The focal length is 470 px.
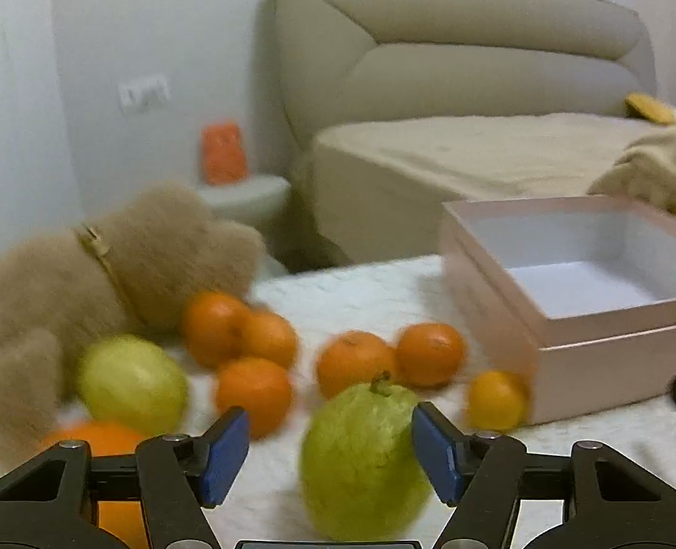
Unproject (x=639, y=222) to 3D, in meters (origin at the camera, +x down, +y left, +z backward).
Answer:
(-0.056, -0.297, -0.391)

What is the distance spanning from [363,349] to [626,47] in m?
2.490

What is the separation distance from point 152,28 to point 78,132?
48.5 cm

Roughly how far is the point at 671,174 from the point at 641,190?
37mm

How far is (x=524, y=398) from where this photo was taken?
23.1 centimetres

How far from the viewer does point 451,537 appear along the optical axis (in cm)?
6.3

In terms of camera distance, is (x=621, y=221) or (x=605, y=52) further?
(x=605, y=52)

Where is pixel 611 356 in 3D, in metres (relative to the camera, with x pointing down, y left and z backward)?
(0.042, -0.149, -0.219)

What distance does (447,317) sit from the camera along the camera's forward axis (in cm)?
35.5

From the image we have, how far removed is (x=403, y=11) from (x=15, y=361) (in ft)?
5.500

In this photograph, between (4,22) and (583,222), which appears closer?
(583,222)

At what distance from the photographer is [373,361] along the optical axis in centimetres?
25.2

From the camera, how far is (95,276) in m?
0.271

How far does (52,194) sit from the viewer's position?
1302 millimetres

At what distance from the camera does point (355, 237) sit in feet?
3.924

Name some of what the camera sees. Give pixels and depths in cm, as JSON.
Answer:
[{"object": "yellower small fruit", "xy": [497, 400], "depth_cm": 22.7}, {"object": "large green guava", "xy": [363, 466], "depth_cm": 13.6}, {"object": "pink box", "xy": [638, 366], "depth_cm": 22.5}]

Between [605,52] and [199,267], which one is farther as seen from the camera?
[605,52]

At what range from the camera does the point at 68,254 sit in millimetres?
262
